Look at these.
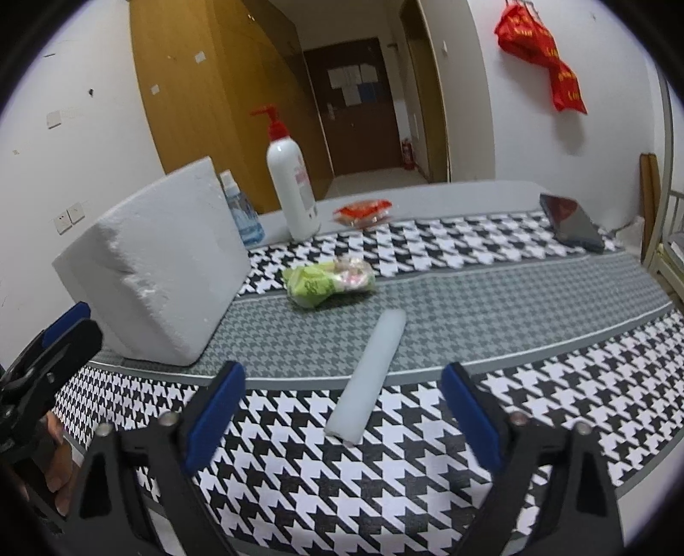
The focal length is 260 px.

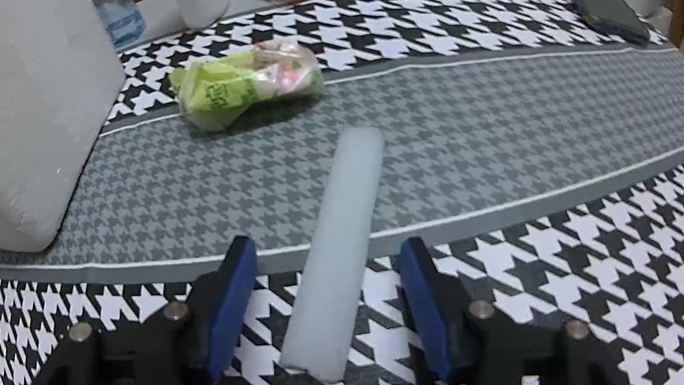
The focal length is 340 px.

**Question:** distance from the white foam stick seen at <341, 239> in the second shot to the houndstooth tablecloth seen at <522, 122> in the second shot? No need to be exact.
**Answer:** 12 centimeters

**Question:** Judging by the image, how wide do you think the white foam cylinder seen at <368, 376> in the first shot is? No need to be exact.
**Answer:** 2 centimeters

